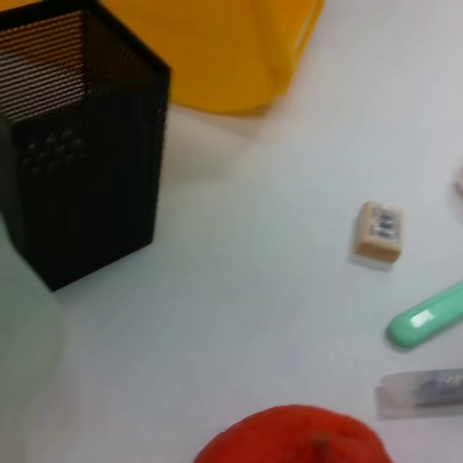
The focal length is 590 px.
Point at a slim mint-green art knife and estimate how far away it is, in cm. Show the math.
Location: (416, 325)
Edges: (436, 296), (451, 324)
Apparent size = sqrt((451 - 436)^2 + (324 - 296)^2) = 32 px
Real size ≈ 1.5 cm
Depth = focal length * real size / apparent size = 590 * 1.5 / 32 = 27.7 cm
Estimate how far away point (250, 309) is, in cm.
29.9
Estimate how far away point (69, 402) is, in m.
0.259
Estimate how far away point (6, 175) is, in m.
0.235
